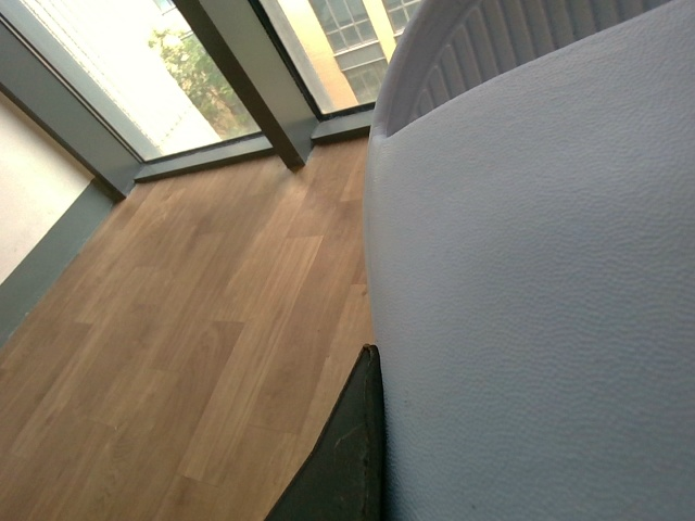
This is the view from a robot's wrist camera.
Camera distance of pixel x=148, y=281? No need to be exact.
Estimated at 130 centimeters.
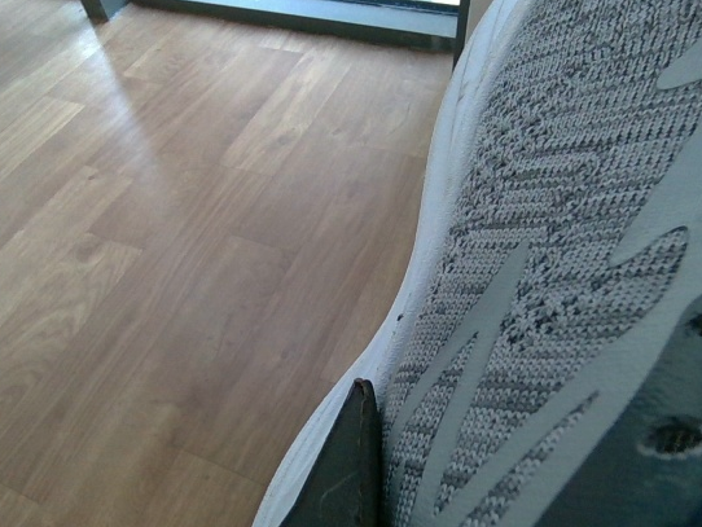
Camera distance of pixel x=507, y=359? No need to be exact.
Estimated at 7 centimeters.
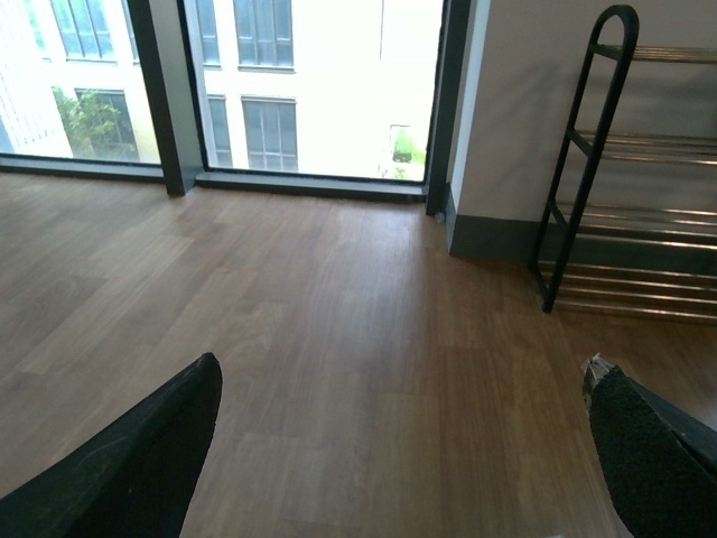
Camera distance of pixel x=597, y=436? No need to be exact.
Estimated at 9 centimeters.
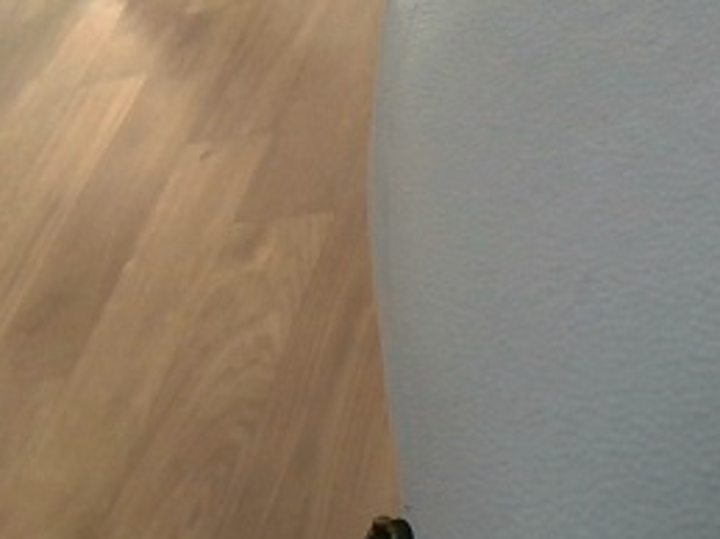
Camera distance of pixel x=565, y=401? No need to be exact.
Estimated at 7 centimeters.
